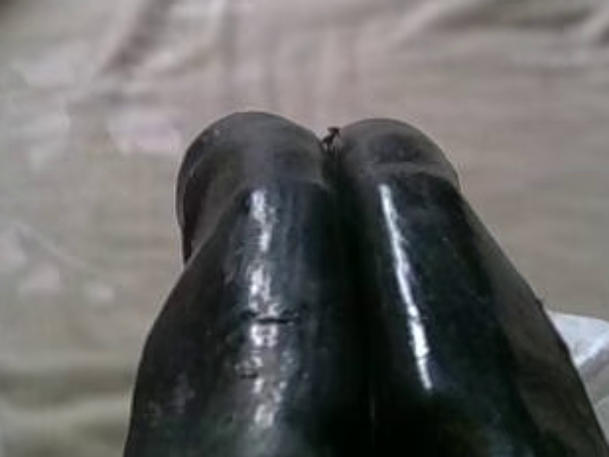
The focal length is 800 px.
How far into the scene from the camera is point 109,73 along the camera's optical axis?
1.207ft

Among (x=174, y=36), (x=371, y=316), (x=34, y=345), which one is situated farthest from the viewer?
(x=174, y=36)

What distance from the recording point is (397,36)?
0.38m

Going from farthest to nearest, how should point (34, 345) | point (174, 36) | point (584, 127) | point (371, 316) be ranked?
point (174, 36)
point (584, 127)
point (34, 345)
point (371, 316)

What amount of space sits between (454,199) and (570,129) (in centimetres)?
27.2

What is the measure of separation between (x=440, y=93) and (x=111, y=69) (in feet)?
0.51

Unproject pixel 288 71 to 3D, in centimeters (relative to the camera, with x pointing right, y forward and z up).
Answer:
(-0.8, 36.3, 7.3)

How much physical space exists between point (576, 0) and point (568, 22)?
20mm

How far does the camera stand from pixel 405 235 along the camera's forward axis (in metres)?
0.07

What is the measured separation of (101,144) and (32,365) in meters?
0.11

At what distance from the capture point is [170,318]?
67 millimetres

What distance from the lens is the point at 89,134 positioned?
1.116 feet

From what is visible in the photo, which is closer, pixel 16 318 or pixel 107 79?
pixel 16 318

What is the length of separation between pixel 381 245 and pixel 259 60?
31.6 centimetres

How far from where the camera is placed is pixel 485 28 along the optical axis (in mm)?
375

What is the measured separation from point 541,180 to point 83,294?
0.576 ft

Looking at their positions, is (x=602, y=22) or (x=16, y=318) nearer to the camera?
(x=16, y=318)

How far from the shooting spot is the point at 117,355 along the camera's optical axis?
263 mm

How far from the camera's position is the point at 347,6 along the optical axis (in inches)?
15.55

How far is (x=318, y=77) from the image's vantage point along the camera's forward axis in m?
0.36

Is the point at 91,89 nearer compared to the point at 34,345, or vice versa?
the point at 34,345

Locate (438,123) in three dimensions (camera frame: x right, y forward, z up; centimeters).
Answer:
(5.6, 33.2, 4.5)

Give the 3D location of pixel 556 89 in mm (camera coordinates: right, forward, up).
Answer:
(110, 342, 61)
